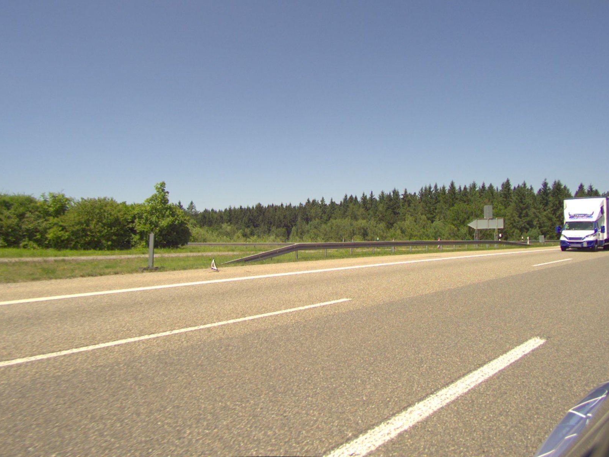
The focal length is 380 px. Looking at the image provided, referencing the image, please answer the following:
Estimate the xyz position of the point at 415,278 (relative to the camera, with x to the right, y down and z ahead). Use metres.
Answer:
(3.18, 1.38, 11.18)

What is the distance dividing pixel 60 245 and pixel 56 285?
746 inches

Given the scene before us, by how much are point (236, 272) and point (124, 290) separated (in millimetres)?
4174

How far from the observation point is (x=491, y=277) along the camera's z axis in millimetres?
11518

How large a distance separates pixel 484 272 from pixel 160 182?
21.0 m

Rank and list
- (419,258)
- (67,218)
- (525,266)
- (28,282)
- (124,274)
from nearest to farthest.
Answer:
(28,282) < (124,274) < (525,266) < (419,258) < (67,218)

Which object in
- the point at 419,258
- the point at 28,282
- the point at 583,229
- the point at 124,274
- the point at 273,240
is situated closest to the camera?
the point at 28,282

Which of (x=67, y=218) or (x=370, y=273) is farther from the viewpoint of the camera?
(x=67, y=218)

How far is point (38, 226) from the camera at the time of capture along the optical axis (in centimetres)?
2433

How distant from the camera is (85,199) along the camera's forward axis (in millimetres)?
24297

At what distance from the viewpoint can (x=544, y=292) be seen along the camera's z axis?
9070mm

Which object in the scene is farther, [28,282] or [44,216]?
[44,216]

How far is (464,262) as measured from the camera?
16.5m

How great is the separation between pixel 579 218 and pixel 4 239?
40.0 metres

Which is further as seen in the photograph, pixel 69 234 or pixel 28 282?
pixel 69 234

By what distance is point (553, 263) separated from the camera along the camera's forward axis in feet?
54.5

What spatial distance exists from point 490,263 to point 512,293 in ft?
25.9

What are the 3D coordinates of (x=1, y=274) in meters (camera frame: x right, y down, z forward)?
(-9.21, 1.36, 10.88)

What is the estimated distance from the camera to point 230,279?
415 inches

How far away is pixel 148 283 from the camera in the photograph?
955 cm

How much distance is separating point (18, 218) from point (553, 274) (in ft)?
96.9

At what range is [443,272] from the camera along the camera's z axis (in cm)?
1277

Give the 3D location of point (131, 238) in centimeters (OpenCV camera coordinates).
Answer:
(-1232, 67, 2601)
